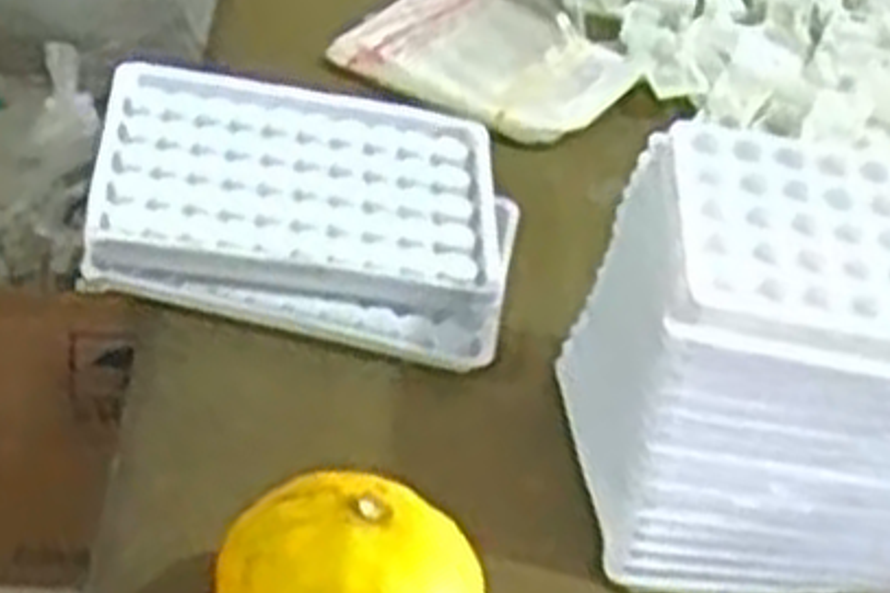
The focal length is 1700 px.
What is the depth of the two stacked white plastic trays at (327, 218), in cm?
54.6
